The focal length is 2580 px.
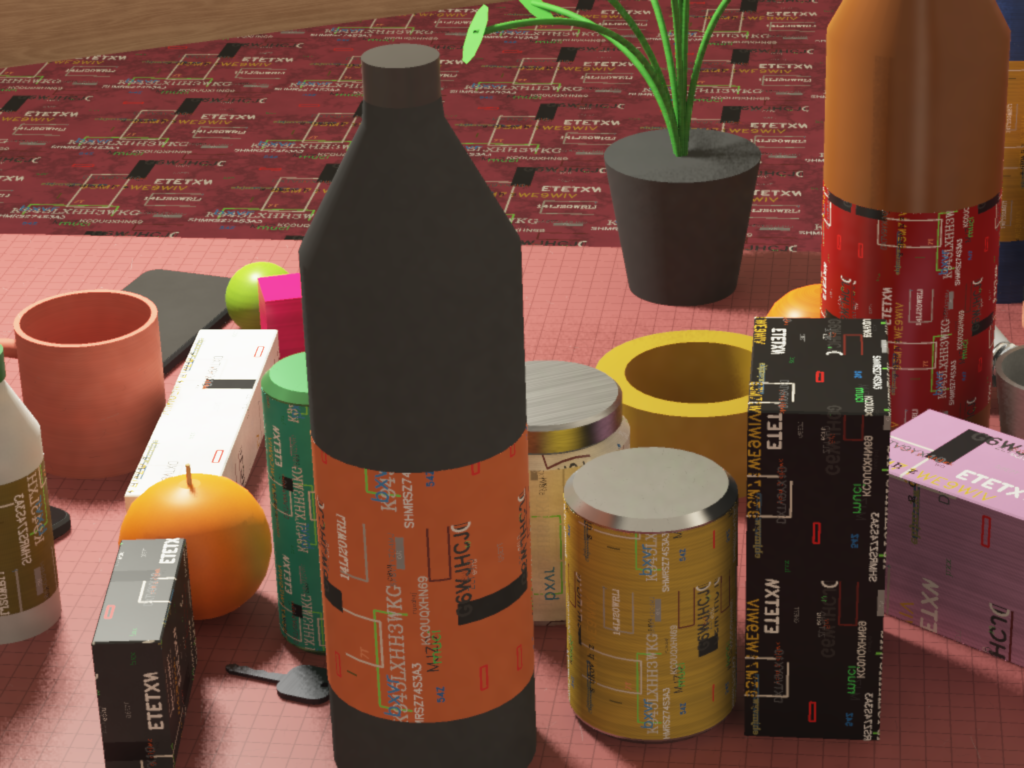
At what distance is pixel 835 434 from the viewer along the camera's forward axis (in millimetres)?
1048

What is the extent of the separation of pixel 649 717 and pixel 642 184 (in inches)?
18.64

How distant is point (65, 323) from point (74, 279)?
21.6 centimetres

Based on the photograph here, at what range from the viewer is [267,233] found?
3.575m

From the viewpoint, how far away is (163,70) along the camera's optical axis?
4.244 metres

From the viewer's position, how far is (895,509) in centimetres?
117.8

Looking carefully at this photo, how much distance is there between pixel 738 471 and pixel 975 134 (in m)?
0.209

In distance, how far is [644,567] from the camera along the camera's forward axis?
1070mm

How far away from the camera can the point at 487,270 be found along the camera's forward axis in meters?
0.988

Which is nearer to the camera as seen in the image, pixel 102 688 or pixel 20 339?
pixel 102 688

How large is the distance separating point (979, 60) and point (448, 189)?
0.347 meters

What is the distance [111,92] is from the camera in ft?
13.615

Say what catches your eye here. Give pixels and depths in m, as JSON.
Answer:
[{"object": "box", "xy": [145, 654], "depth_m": 1.078}, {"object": "can", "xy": [651, 594], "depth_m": 1.075}]

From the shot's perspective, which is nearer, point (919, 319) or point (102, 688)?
point (102, 688)

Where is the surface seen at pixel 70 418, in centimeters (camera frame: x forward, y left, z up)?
(134.1, 22.9, -1.8)

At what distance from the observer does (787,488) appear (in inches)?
41.77

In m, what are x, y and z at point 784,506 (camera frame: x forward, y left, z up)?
(1.065, -0.112, -0.051)

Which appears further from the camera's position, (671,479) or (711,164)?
(711,164)
